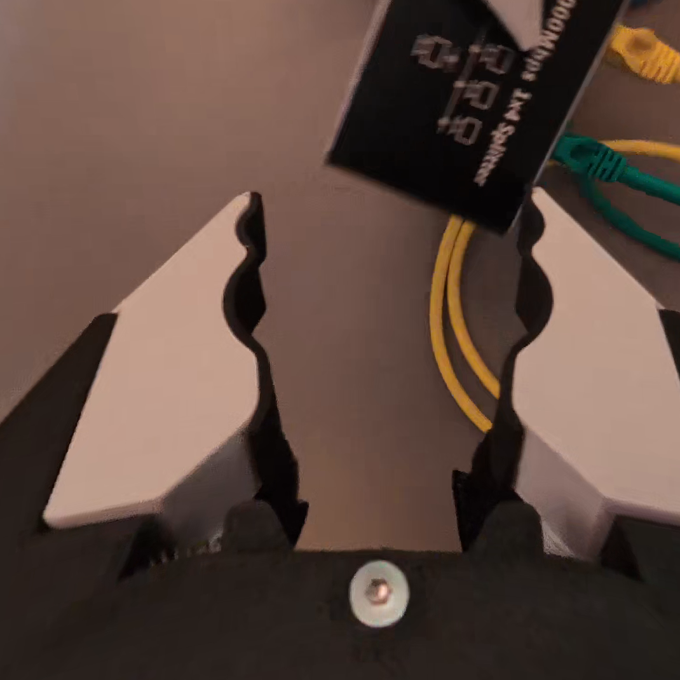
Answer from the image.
For the surface at (524, 11) versus the surface at (462, 623), the deeper object is the surface at (524, 11).
Comparing the surface at (14, 605) and the surface at (96, 149), the smaller distance from the camera belongs to the surface at (14, 605).
The depth of the surface at (329, 237) is 24.2 cm.
The surface at (231, 101) appears at a camera distance of 23.2 cm.
As the crow flies, the surface at (96, 149) to the surface at (462, 623) is 26.6 cm.
The depth of the surface at (103, 53) is 23.7 cm.
